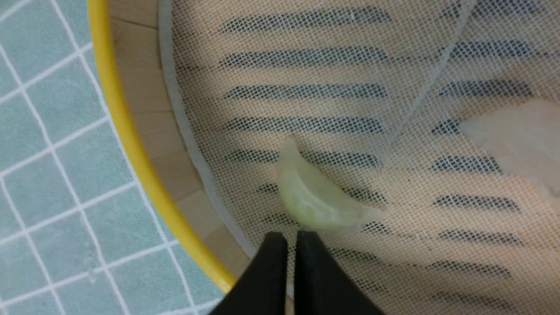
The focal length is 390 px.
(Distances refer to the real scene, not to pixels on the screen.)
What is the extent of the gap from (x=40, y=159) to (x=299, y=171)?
0.164 m

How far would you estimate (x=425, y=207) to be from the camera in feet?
0.519

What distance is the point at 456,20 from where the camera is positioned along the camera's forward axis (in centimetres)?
14.3

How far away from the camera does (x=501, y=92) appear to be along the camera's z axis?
0.144m

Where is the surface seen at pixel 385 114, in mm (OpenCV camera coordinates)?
(41, -19, 155)

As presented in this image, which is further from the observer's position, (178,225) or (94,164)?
(94,164)

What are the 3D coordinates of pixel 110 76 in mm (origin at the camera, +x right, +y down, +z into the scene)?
(-59, -29, 136)

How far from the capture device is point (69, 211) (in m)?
0.233

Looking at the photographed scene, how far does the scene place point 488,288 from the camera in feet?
0.511

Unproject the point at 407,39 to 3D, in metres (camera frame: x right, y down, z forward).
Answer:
(0.047, -0.046, 0.149)

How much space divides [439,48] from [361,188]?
61 mm

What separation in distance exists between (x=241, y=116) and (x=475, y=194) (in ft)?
0.325

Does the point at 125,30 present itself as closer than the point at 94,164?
Yes

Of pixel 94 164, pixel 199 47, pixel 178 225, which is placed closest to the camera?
pixel 178 225

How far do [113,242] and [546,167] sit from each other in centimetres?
21.3

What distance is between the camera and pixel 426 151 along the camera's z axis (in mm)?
154

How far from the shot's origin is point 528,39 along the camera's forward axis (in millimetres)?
139

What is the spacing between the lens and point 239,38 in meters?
0.166

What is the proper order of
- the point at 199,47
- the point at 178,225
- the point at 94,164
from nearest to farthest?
the point at 178,225
the point at 199,47
the point at 94,164

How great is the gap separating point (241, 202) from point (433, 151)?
0.084 m

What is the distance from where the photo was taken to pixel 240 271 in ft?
0.476

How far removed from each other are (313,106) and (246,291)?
96 mm

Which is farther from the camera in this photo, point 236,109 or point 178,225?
point 236,109
